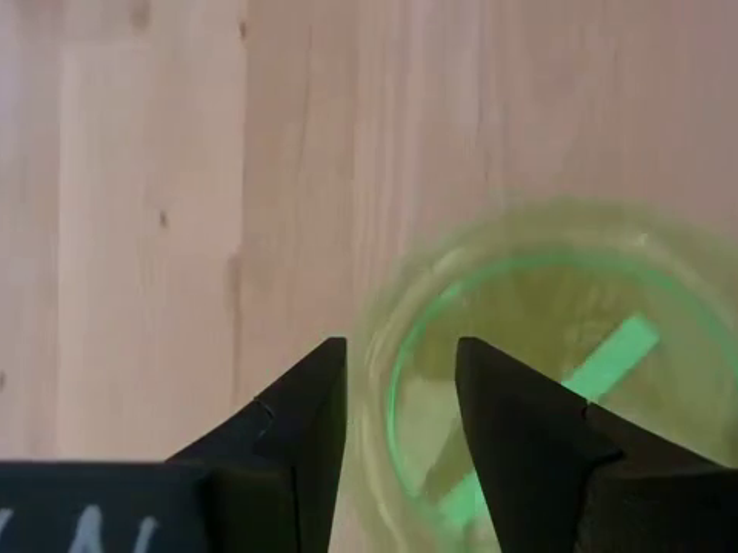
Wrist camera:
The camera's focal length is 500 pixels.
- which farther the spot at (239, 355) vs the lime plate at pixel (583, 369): spot at (239, 355)
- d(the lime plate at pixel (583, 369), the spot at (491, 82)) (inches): 4.2
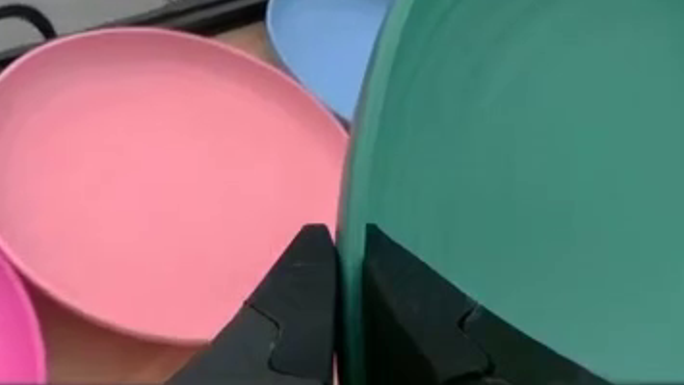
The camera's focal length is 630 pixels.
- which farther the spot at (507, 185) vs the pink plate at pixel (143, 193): pink plate at pixel (143, 193)
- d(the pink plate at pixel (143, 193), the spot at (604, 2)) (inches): 9.0
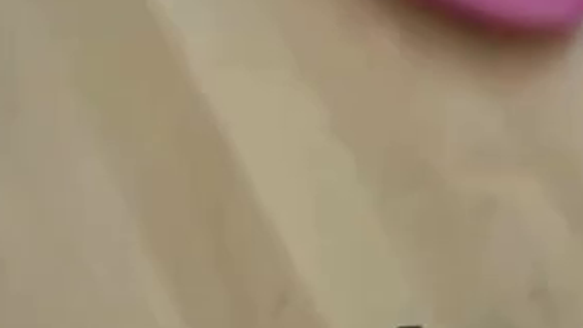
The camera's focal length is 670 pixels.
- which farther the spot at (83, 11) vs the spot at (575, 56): spot at (575, 56)
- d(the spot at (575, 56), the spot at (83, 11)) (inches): 10.5
